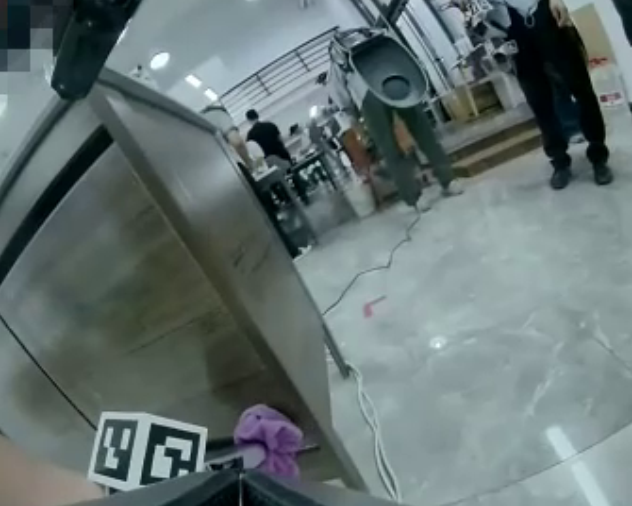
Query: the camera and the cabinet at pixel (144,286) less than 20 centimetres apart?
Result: No
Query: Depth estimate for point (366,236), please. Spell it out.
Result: Two hundred nine centimetres
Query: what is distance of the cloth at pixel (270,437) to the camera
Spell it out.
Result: Twenty-eight centimetres
